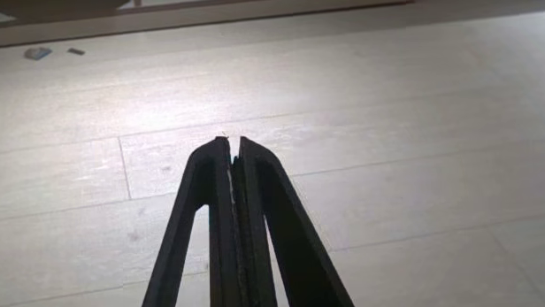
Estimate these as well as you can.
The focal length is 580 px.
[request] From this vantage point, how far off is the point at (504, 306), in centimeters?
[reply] 95.7 cm
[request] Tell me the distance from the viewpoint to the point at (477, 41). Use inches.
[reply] 64.3 in
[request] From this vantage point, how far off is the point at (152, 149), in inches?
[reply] 46.3 in
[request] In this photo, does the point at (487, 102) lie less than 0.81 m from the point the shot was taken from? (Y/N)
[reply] N
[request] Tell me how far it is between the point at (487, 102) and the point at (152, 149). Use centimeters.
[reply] 77.4 cm
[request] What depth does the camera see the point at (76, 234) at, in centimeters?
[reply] 97.5 cm
